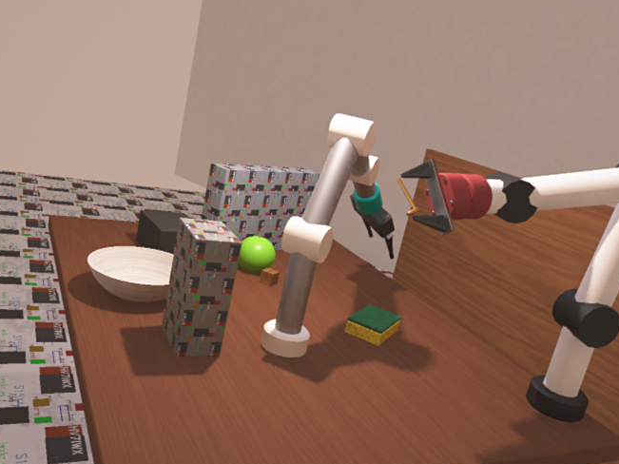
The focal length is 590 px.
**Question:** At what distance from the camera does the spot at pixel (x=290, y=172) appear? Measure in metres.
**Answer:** The camera is 1.41 meters from the spot at pixel (x=290, y=172).

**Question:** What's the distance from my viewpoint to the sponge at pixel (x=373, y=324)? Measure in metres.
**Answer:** Maybe 1.05 meters.

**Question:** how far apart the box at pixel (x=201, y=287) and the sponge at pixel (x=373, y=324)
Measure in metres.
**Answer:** Close to 0.35 meters.

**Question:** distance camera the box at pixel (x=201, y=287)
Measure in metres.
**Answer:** Its depth is about 0.83 meters.

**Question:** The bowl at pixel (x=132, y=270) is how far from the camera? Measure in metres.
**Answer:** Around 1.08 meters.

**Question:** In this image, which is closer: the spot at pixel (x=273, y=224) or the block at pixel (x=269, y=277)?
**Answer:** That's the block at pixel (x=269, y=277).

